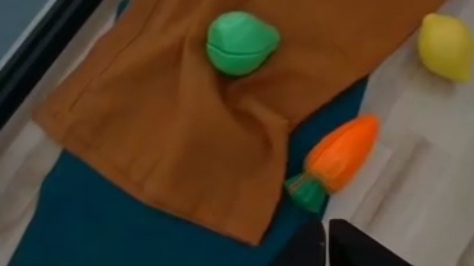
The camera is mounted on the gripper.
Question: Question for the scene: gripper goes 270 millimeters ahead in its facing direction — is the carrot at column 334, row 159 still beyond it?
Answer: no

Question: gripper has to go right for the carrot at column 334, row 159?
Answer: yes

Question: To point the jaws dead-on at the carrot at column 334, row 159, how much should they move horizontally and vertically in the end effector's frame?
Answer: right 23 millimeters; down 44 millimeters

